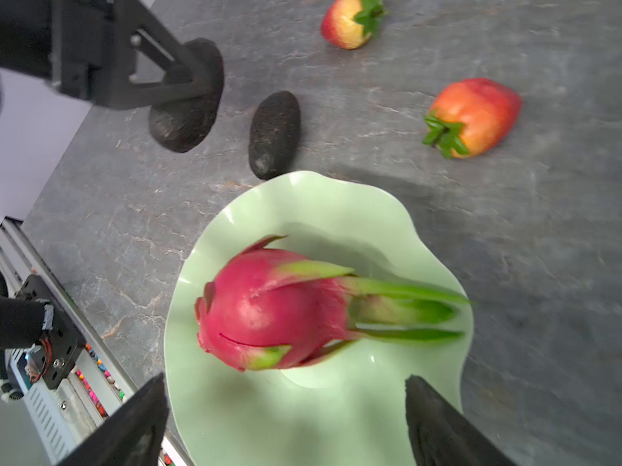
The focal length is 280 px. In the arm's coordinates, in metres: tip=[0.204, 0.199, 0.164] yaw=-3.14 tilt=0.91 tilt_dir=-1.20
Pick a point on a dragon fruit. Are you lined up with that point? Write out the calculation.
Dragon fruit: pixel (267, 309)
Spot straight below the gripper: (357, 366)
Error right in the image ≈ -0.042 m
Error up in the image ≈ 0.035 m
Image right, in the arm's axes = (cos(yaw), sin(yaw)) = (cos(-3.14), sin(-3.14)) = (-1.000, -0.002)
Image up, in the arm's axes = (-sin(yaw), cos(yaw)) = (0.002, -1.000)
Move = error right · image right + error up · image up = -0.042 · (-1.000, -0.002) + 0.035 · (0.002, -1.000) = (0.042, -0.035) m
Goal = tip + move = (0.204, 0.199) + (0.042, -0.035) = (0.246, 0.164) m
Length of the move = √(0.042² + (-0.035)²) = 0.055 m
Lined up (within 0.02 m)? 0.055 ≥ 0.02, so no
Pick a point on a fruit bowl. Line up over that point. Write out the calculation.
Fruit bowl: pixel (313, 427)
Spot straight below the gripper: (357, 366)
Error right in the image ≈ -0.037 m
Error up in the image ≈ -0.042 m
Image right, in the arm's axes = (cos(yaw), sin(yaw)) = (cos(-3.14), sin(-3.14)) = (-1.000, -0.002)
Image up, in the arm's axes = (-sin(yaw), cos(yaw)) = (0.002, -1.000)
Move = error right · image right + error up · image up = -0.037 · (-1.000, -0.002) + (-0.042) · (0.002, -1.000) = (0.037, 0.042) m
Goal = tip + move = (0.204, 0.199) + (0.037, 0.042) = (0.241, 0.241) m
Length of the move = √(0.037² + 0.042²) = 0.056 m
Lined up before moving (within 0.02 m)? 0.056 ≥ 0.02, so no
